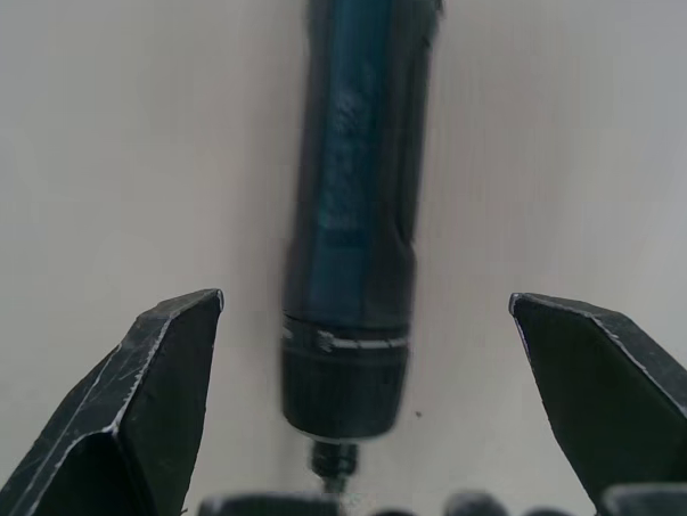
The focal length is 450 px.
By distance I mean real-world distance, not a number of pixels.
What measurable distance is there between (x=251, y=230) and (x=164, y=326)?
67 millimetres

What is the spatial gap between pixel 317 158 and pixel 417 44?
0.040m

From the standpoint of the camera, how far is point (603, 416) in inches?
2.86

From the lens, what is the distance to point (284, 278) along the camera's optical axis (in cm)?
13.9

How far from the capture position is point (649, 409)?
0.063 meters

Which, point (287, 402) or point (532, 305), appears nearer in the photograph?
point (532, 305)

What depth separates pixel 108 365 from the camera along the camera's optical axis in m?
0.065

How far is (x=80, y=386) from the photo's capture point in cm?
6.2

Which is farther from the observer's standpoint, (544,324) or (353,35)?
(353,35)

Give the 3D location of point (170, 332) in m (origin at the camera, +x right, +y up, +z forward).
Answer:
(-0.028, -0.012, 0.072)

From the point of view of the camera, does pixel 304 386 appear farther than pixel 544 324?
Yes

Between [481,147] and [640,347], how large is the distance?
3.47 inches

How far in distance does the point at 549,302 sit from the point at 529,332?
10mm

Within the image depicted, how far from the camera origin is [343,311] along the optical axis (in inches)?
4.70

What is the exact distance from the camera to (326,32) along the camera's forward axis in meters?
0.116

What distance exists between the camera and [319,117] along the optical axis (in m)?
0.118

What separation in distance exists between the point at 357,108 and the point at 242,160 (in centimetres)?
4.1

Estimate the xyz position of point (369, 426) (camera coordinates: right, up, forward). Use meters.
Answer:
(0.007, -0.047, 0.124)

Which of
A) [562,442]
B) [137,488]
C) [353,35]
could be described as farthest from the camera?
[353,35]

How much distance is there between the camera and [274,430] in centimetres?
13.5

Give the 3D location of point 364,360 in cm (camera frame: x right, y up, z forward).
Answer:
(0.6, -2.8, 12.1)

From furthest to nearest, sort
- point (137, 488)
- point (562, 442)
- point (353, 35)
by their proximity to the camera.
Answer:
point (353, 35) > point (562, 442) > point (137, 488)

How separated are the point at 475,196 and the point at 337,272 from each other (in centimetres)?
5.5
